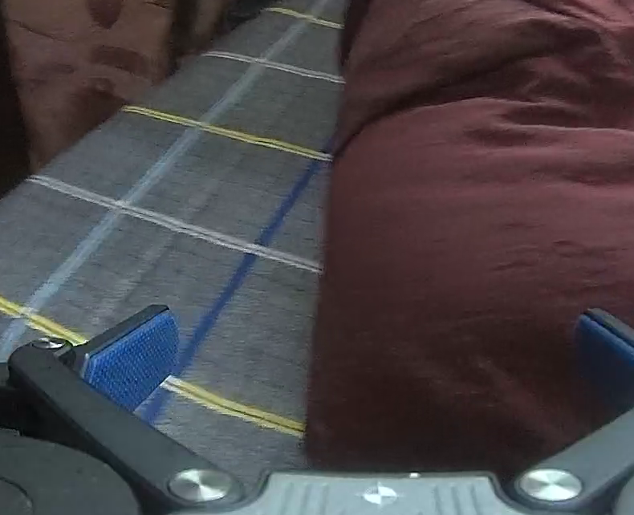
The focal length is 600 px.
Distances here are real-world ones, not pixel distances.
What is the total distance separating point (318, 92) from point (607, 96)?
332mm

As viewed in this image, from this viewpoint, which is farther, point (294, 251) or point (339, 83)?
point (339, 83)

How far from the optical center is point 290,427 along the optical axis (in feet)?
0.987

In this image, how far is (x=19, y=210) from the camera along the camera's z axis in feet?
1.344

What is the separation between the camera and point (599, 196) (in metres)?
0.201

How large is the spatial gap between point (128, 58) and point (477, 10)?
508mm

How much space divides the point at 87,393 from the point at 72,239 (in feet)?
1.101

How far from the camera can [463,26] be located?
0.261m

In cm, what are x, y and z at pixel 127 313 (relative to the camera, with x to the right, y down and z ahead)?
(-11.6, 3.6, 35.0)

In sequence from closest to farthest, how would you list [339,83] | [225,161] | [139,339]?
[139,339], [225,161], [339,83]

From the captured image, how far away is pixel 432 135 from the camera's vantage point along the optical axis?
24.5cm

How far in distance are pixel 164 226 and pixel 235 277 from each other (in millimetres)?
71

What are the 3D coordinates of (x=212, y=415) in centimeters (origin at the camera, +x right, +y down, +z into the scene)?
(-5.6, 8.5, 30.5)

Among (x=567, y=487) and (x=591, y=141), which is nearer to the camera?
(x=567, y=487)

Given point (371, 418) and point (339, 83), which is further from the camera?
point (339, 83)

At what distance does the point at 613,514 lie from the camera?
5.6 cm

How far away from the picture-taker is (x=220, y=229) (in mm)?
402

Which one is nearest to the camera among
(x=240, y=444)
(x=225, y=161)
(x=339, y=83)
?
(x=240, y=444)

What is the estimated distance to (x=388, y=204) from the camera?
238 millimetres

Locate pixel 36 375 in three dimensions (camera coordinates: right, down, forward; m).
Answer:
(-0.046, 0.020, 0.089)

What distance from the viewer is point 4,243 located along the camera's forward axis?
1.265ft

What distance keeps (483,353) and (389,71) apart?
0.502 ft

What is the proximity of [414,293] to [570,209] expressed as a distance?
0.065 metres
